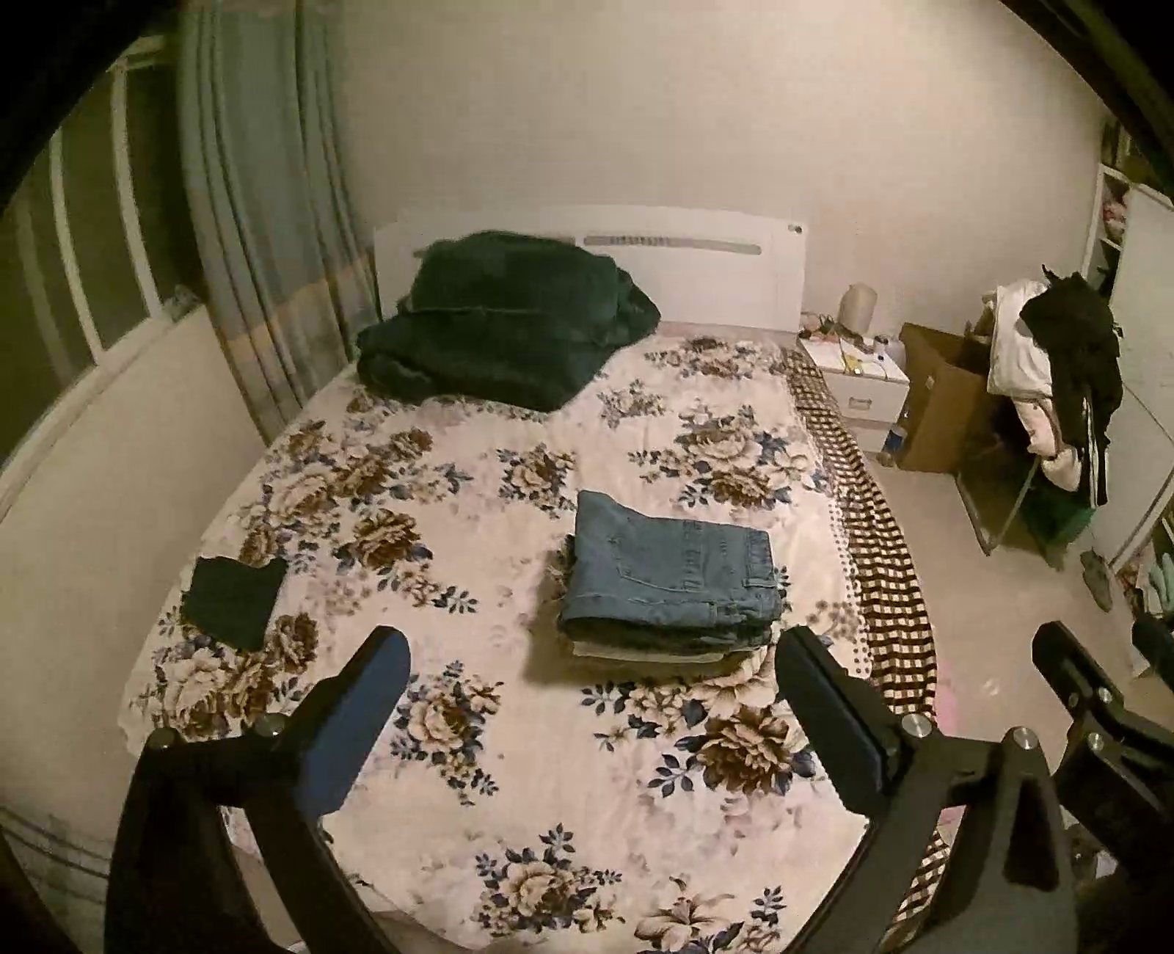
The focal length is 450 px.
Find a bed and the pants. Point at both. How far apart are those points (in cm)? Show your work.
Bed: at (470, 771), depth ≈ 55.9 cm
Pants: at (672, 573), depth ≈ 61.0 cm
Difference across the image ≈ 41.5 cm
Depth difference = 61.0 - 55.9 = 5.1 cm
Straight-line distance = √(difference across the image² + depth difference²) = √(41.5² + 5.1²) = 41.8 cm
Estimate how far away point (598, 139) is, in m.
1.27
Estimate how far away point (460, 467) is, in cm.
103.3
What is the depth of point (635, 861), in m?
0.47
